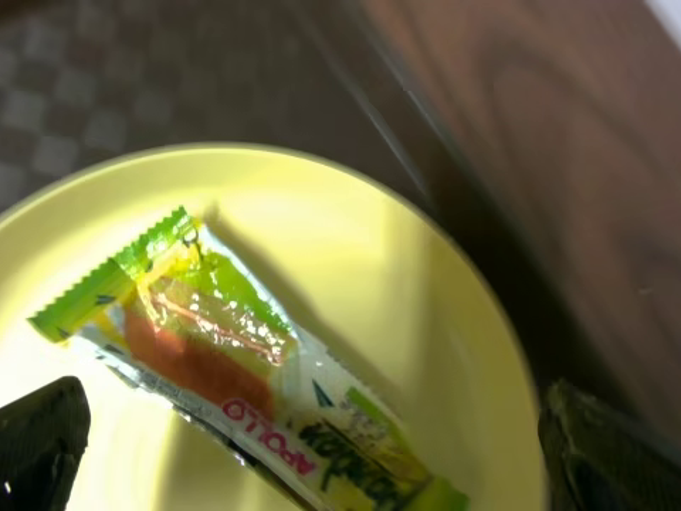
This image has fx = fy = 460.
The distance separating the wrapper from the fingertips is 5.6 centimeters.
